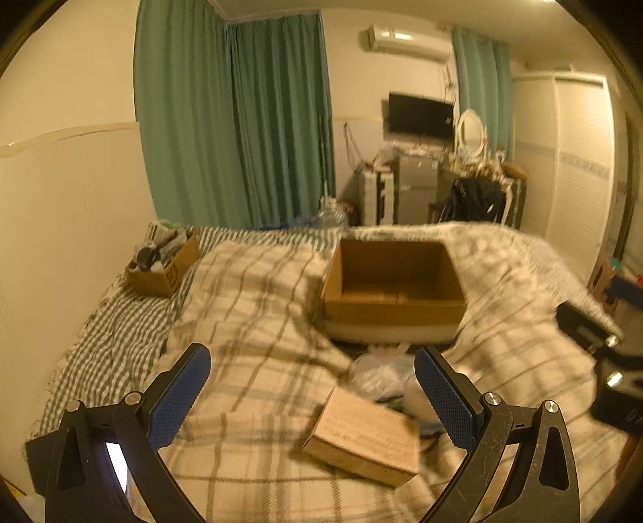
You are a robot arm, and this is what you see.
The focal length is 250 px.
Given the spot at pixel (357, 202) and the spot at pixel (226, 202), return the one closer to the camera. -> the spot at pixel (226, 202)
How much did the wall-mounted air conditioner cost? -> Can't tell from the photo.
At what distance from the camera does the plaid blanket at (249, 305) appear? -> 0.43 meters
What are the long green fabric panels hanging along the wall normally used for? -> They are curtains, normally used to block light and give privacy.
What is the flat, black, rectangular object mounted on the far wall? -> It is a flat-screen television.
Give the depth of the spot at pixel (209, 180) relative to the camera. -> 1.53 meters
